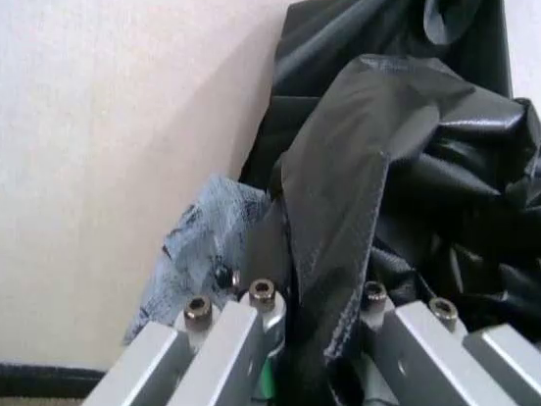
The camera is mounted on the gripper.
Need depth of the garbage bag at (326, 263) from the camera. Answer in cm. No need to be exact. The camera is 10 cm from the garbage bag at (326, 263).
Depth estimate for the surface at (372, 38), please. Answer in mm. Estimated at 246 mm.
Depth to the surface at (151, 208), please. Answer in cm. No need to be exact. Depth: 33 cm.
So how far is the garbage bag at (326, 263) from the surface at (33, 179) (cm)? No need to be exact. It comes to 31 cm.
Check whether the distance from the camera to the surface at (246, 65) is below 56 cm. yes
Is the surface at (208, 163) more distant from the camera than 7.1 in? yes
